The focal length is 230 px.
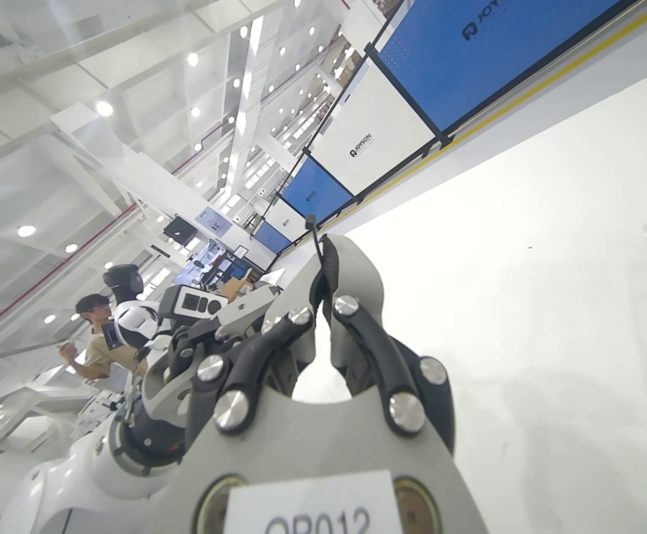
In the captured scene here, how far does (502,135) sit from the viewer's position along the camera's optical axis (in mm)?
1531

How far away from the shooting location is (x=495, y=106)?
180.2 centimetres

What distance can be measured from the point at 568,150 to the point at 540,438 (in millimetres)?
307

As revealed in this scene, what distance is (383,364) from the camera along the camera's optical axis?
6.7 cm

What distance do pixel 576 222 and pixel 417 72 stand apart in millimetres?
2066

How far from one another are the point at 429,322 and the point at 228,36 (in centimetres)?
561.6

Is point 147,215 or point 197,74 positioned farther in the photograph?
point 147,215

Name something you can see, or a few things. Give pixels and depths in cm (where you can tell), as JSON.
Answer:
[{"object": "white table", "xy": [506, 303], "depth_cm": 21.9}, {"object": "thin black zip tie", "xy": [315, 236]}]

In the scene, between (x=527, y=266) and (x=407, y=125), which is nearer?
(x=527, y=266)

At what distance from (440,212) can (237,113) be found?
6376mm

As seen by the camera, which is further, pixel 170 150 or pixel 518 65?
pixel 170 150

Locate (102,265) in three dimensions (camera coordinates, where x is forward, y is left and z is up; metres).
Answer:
(4.804, 5.055, -0.331)

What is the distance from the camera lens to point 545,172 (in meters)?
0.276

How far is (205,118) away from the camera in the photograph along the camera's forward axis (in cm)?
473.1

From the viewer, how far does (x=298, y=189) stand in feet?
11.447

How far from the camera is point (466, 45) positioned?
151.8 cm

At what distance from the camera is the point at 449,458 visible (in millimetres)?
51

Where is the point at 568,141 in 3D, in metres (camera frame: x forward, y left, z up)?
(0.276, -0.282, 0.133)
